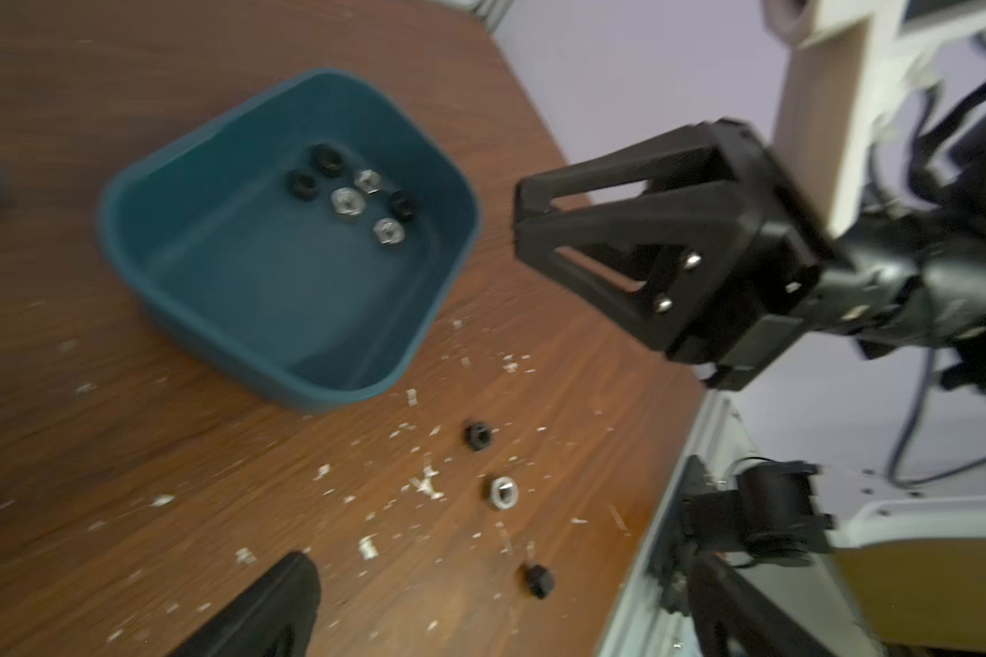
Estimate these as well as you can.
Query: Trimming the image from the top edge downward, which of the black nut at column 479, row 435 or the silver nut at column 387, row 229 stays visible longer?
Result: the black nut
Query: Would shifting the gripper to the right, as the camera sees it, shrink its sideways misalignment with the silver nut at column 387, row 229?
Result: no
